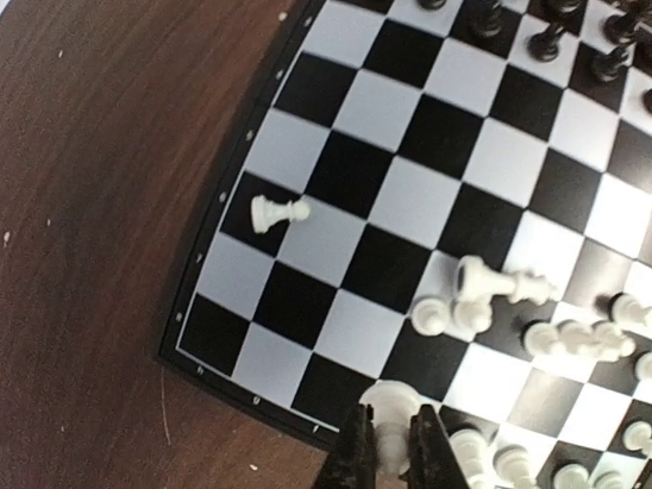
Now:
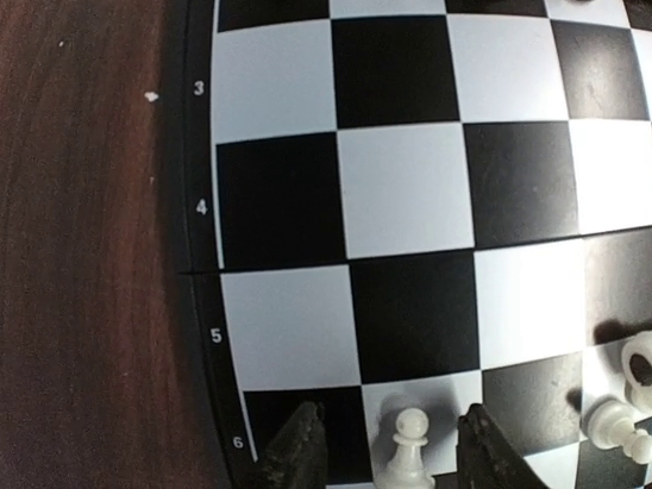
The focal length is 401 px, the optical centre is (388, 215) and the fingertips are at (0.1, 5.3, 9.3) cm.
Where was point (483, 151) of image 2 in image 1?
[426, 109]
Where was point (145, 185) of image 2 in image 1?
[255, 58]
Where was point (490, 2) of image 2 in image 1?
[475, 41]
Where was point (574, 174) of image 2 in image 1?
[473, 145]
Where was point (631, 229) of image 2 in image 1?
[497, 197]
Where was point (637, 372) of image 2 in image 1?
[458, 283]
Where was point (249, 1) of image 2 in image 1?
out of view
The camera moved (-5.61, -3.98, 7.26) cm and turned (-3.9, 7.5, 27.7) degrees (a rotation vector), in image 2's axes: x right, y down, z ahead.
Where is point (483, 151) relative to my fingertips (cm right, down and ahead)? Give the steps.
Match in image 1: (426, 109)
Lens distortion: small
Corrected for the turn = (426, 109) rotated by (3.9, -7.5, -27.7) degrees = (314, 87)
Disparity in x = 314 - 483 = -169 px
Pixels from centre = 314 - 388 = -74 px
Depth = (focal length · move right - pixels from centre · move ahead) / disparity = (401 · (-5.61) - (-74) · 7.26) / (-169) = (-2249.61 - (-537.24)) / (-169) = -1712.37 / (-169) = 10.1 cm
Right of the camera = (x - centre x) · depth / focal length = (483 - 388) · 10.1 / 401 = 2.4 cm
Down from the camera = (y - centre y) · depth / focal length = (151 - 215) · 10.1 / 401 = -1.6 cm
From the fingertips = (right, down, depth) - fingertips = (2.4, -1.6, 10.1) - (0.1, 5.3, 9.3) = (2.3, -6.9, 0.8) cm
Is that point where the fingertips would close? no
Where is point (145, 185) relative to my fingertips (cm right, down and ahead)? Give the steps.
Match in image 1: (255, 58)
Lens distortion: too large to triangulate
Depth ≈ 10.9 cm
Right of the camera ≈ -7.5 cm
Down from the camera ≈ -0.9 cm
From the fingertips = (right, down, depth) - fingertips = (-7.5, -0.9, 10.9) - (0.1, 5.3, 9.3) = (-7.6, -6.2, 1.6) cm
Is that point where the fingertips would close? no
